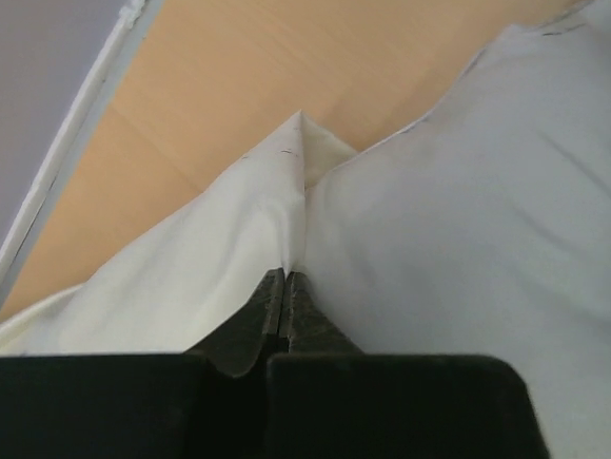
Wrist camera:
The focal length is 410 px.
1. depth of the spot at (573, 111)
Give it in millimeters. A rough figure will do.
187 mm, roughly.
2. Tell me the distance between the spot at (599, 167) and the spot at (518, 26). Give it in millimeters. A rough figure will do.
Around 84 mm.
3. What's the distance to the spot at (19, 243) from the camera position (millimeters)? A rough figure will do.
It's 391 mm away.
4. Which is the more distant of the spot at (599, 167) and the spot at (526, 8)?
That's the spot at (526, 8).
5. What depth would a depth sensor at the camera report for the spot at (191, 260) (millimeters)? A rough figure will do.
It's about 227 mm away.
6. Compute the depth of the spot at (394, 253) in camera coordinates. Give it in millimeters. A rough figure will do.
211 mm, roughly.
